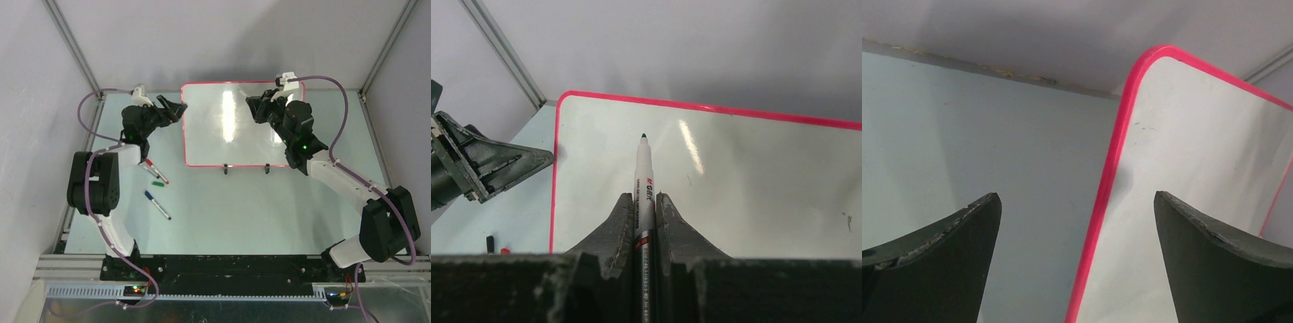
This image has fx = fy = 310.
From this vantage point, how far off is the point at (x=547, y=71)? No need to be exact. Spell it out.
Thirty inches
From the camera, how far is the slim marker at (x=643, y=170)? No need to be exact. Spell it out.
Six inches
The point at (x=777, y=17) or the point at (x=543, y=127): which one is farther away from the camera?
The point at (x=543, y=127)
I'd like to know the distance between the point at (x=475, y=39) and the slim marker at (x=643, y=170). No need to be exact. Spell it out.
Twenty-nine inches
i need the depth for the point at (x=475, y=39)
No need to be exact. Spell it out.
Twenty-eight inches
Tell me the distance between the camera and the point at (x=729, y=122). No need to be exact. Spell it out.
Ten inches
Looking at this photo, is the point at (x=710, y=230) or the point at (x=436, y=215) farther from where the picture was taken?
The point at (x=436, y=215)
